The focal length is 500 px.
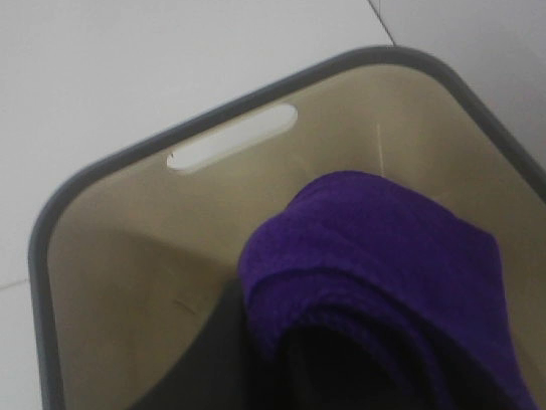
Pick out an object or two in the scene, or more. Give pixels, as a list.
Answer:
- folded towel (388, 263)

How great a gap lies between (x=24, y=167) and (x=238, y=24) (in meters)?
0.293

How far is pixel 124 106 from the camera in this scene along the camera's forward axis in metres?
0.561

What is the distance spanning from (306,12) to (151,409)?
0.578 m

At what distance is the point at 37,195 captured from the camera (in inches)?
20.76

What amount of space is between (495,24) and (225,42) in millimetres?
289

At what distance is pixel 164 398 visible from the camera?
71 millimetres

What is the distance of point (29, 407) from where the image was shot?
426 mm

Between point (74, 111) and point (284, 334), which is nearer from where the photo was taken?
point (284, 334)

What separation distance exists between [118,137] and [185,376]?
1.636 feet

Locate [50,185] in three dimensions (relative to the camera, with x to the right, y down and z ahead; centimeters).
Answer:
(-23.5, -2.1, 52.8)

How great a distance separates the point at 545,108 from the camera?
482 millimetres

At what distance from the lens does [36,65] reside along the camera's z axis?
61.4cm

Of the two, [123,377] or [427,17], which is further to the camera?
[427,17]

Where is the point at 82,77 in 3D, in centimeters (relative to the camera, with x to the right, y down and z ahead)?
(-22.7, -15.2, 59.1)

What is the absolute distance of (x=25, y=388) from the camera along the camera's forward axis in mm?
434

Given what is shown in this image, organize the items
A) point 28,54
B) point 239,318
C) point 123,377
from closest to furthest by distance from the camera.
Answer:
point 239,318 < point 123,377 < point 28,54

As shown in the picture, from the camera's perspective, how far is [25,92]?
0.596m
